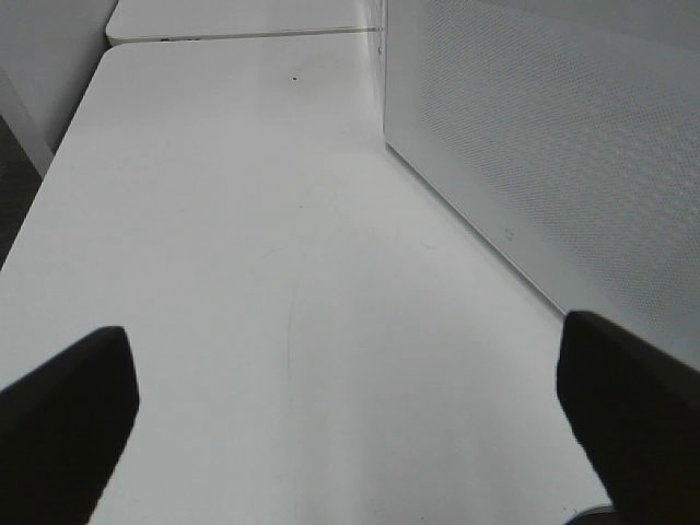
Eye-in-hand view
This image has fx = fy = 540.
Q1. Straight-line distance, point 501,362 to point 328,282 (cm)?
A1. About 14.9 centimetres.

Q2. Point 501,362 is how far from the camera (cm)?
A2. About 39.7 centimetres.

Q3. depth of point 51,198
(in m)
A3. About 0.525 metres.

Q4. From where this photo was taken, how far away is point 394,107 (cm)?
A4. About 50.7 centimetres.

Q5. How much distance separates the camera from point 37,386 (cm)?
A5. About 9.1 centimetres.

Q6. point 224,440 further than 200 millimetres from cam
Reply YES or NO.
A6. YES.

